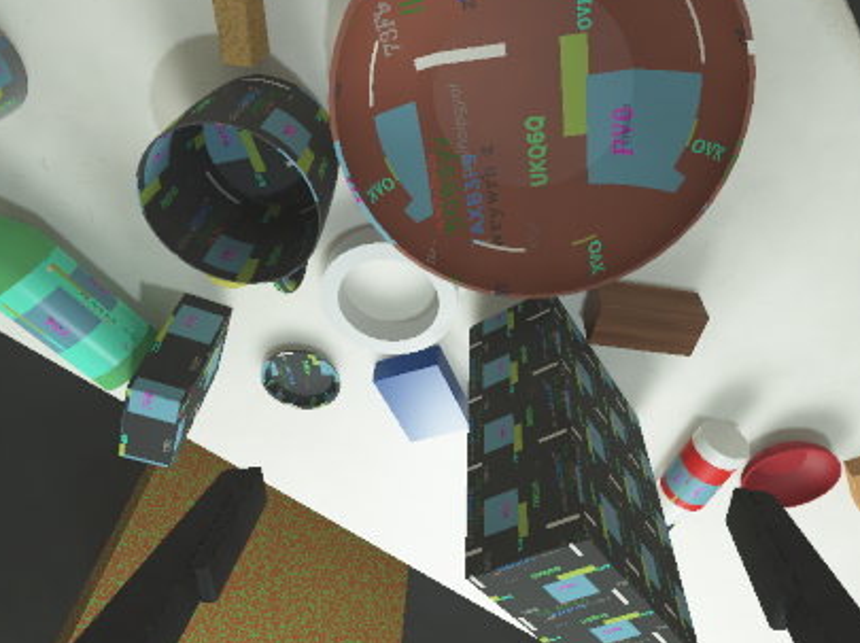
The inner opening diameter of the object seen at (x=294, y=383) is 6.1 centimeters.
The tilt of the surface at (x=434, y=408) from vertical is 90°.
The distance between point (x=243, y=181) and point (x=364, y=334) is 14.0 centimeters.
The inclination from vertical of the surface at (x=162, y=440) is 89°.
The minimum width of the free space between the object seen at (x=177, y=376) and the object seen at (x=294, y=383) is 3.5 centimeters.
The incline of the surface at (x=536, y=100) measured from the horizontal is 0°.
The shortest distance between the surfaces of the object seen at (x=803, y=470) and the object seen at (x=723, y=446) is 2.0 centimeters.
